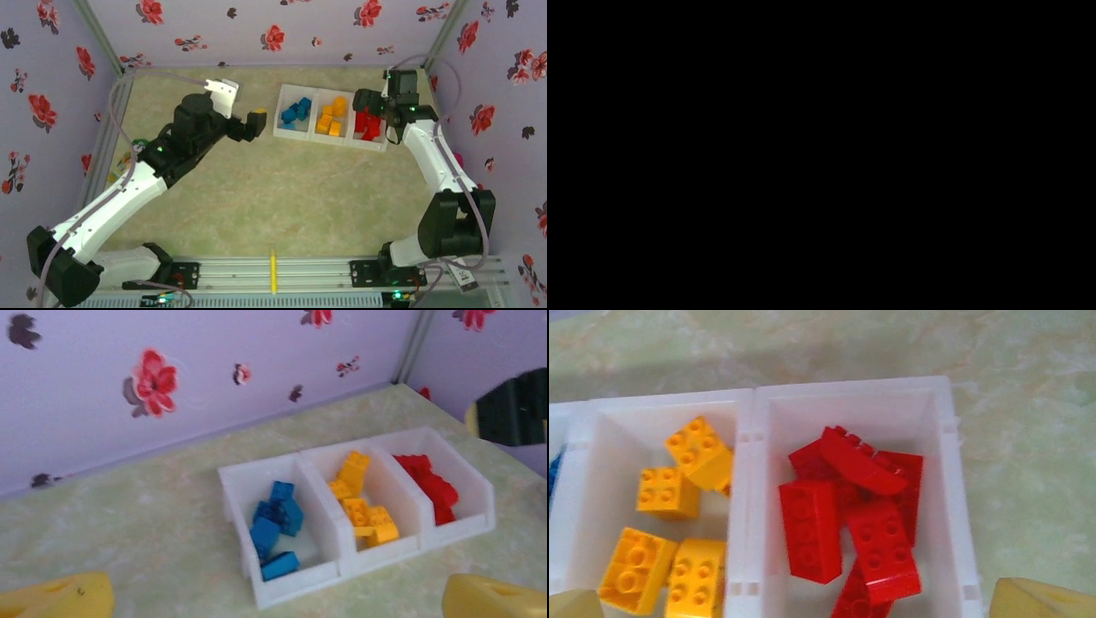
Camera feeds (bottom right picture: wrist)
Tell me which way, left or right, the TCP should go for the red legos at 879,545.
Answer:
right
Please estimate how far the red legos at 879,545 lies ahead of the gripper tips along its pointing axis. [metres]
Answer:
0.12
